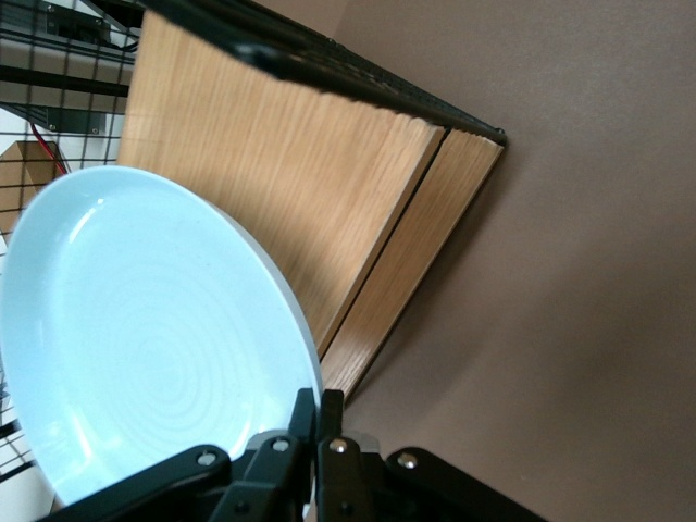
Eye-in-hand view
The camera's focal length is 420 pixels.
1. How far into the scene is the spot at (351, 94), counting from the camera? Tell me briefly.
It's about 93 mm away.
2. The spot at (438, 339) further away than the spot at (554, 330)? Return a boolean.
True
3. Between the spot at (303, 203) and the spot at (433, 359), which is at greater depth? Tell me briefly.
Farther: the spot at (433, 359)
4. Find the distance between the spot at (488, 245) and the camera. Tell me briefly.
307 mm from the camera.
5. How far is the spot at (326, 162) from me, looking through this camera? Tell me briefly.
The spot at (326, 162) sits about 170 mm away.
